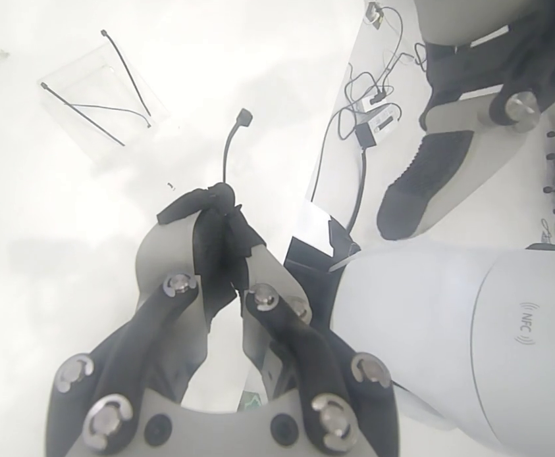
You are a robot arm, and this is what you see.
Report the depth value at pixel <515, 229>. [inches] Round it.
113 inches
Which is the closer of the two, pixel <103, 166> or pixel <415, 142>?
pixel <103, 166>
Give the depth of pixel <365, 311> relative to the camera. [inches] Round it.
16 inches
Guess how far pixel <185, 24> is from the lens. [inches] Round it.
14 inches
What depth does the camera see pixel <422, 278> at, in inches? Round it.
15 inches
